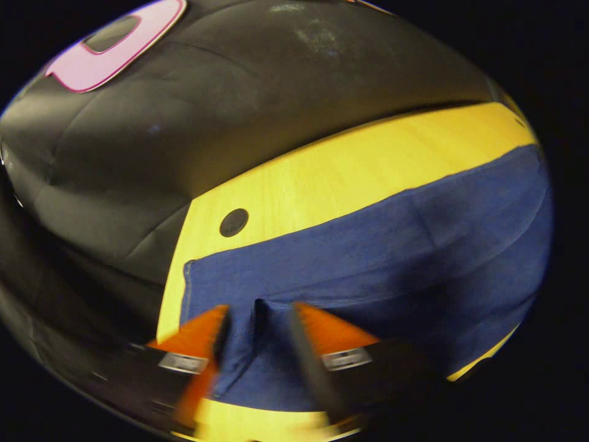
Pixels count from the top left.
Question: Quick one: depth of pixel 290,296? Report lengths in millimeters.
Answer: 163 mm

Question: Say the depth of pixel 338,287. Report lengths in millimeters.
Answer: 153 mm

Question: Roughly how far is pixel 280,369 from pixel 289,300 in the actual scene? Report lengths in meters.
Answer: 0.071 m

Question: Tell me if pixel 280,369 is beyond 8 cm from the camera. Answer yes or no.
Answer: Yes

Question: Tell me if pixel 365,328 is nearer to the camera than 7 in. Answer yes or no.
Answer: Yes

